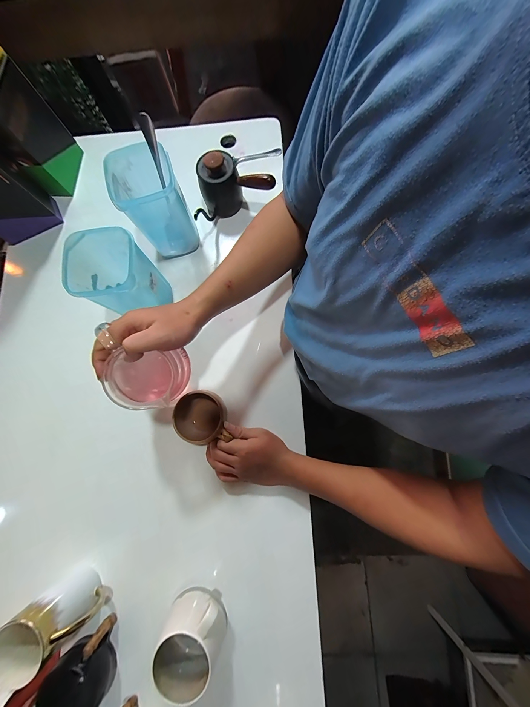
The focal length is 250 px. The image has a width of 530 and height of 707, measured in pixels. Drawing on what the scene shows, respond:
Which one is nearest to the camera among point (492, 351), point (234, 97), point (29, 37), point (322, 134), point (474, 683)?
point (492, 351)

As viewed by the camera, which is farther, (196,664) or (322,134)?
(196,664)

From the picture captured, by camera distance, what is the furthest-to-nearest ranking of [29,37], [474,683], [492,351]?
[474,683], [29,37], [492,351]

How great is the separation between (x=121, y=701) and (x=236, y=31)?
111.0cm

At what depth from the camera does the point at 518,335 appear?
5.10 inches

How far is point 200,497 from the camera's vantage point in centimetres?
41.8

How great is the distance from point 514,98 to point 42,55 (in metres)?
0.928

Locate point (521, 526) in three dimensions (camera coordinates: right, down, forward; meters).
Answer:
(0.212, 0.143, 0.202)

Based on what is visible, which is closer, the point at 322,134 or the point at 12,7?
the point at 322,134

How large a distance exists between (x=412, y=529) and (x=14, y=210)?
2.627 ft

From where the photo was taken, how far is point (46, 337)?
0.512 meters

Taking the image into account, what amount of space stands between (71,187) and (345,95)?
61.8cm

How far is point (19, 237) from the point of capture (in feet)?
1.660

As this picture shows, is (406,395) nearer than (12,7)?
Yes

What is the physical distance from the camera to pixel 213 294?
12.45 inches

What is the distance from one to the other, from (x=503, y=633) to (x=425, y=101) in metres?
1.976

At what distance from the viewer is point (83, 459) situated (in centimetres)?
52.1

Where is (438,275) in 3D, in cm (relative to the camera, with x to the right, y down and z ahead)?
(11.0, -4.9, 15.5)

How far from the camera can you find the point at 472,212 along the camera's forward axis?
0.131 m

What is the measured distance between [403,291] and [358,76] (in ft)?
0.485

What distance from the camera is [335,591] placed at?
46.42 inches

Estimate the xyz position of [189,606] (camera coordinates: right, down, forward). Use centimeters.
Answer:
(-11.0, 36.9, 35.8)

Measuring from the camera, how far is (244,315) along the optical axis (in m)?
0.471
